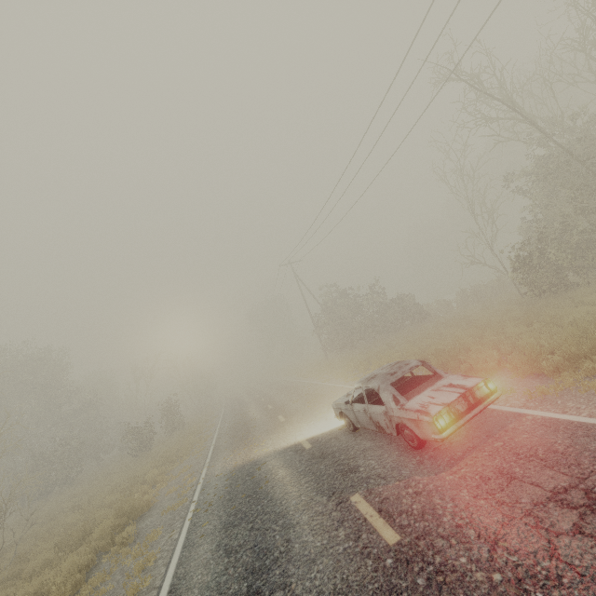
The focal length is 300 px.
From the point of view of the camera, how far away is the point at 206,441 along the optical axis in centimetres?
1850

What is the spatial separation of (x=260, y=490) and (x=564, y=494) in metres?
6.12

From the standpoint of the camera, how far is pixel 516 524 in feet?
11.1

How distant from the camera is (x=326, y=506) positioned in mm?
5387

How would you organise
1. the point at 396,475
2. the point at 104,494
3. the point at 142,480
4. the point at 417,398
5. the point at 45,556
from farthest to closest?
the point at 104,494, the point at 142,480, the point at 45,556, the point at 417,398, the point at 396,475

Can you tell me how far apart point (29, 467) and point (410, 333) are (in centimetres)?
3201

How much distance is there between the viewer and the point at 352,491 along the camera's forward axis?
5465mm

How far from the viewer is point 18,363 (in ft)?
87.3

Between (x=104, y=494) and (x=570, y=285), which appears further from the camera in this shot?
(x=104, y=494)

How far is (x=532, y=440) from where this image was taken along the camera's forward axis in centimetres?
473

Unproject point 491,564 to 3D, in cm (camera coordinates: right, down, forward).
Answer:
(198, 273, 305)

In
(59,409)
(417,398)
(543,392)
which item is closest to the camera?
(417,398)

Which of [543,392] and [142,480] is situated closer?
[543,392]

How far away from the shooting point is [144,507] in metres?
10.6

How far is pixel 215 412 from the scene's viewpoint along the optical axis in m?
34.0

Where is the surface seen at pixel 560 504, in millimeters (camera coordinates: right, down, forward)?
(2988, 2351, 3396)

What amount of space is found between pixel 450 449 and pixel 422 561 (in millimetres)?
2442

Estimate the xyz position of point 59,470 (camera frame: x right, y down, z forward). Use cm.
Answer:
(-1911, 1382, 2384)

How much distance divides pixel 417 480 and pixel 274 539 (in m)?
2.66

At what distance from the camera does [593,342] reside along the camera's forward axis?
22.4 feet

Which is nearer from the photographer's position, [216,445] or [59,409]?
[216,445]
